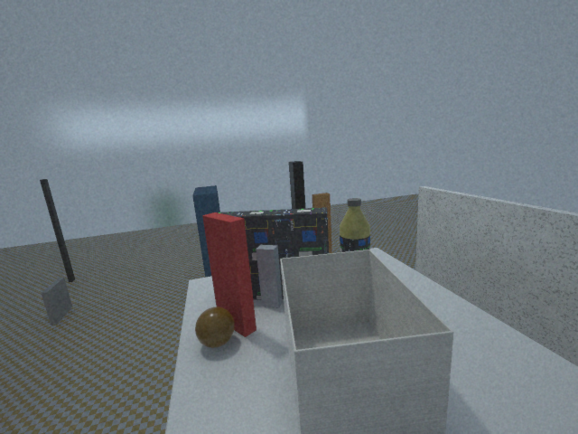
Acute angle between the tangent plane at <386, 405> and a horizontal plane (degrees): 90
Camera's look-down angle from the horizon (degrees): 14
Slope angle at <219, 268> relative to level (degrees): 90
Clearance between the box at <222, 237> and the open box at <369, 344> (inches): 2
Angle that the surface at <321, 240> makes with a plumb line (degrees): 0
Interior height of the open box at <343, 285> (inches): 6
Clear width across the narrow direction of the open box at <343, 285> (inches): 6
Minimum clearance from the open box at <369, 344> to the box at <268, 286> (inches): 3
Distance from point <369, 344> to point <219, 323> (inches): 11
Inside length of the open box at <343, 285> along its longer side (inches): 9
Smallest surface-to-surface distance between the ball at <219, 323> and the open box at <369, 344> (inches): 4
